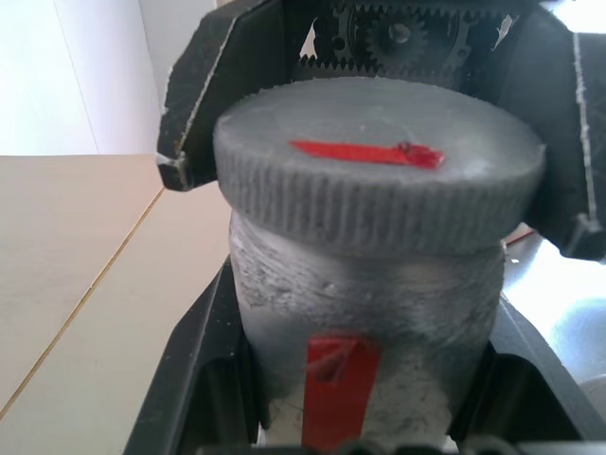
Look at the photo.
Depth check: is the point at (245, 14) in front of the point at (462, 30) from the camera's point of view?
Options: No | Yes
Yes
Between the point at (185, 319) and the point at (79, 345), what's closest to the camera?
Options: the point at (79, 345) | the point at (185, 319)
the point at (185, 319)
depth from camera for the silvery-grey jar at (365, 314)
Options: 2.8 cm | 5.3 cm | 0.8 cm | 1.5 cm
5.3 cm
